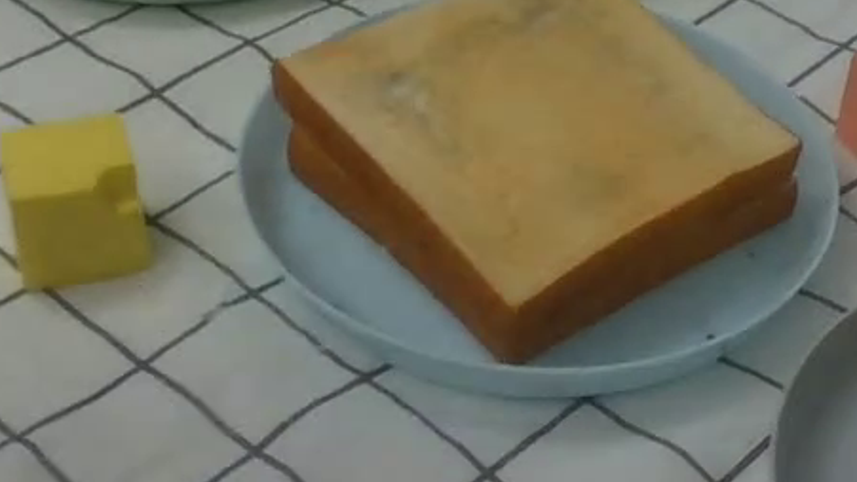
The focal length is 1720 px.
Prompt: In a per-half count of items, which half's total, left or right, does the light-blue plate seen at (681, 325) add to?
Response: Right

Prompt: To slide the yellow block seen at (73, 202) toward the centre of the photo, which side of it should I push, right or left?
Response: Left

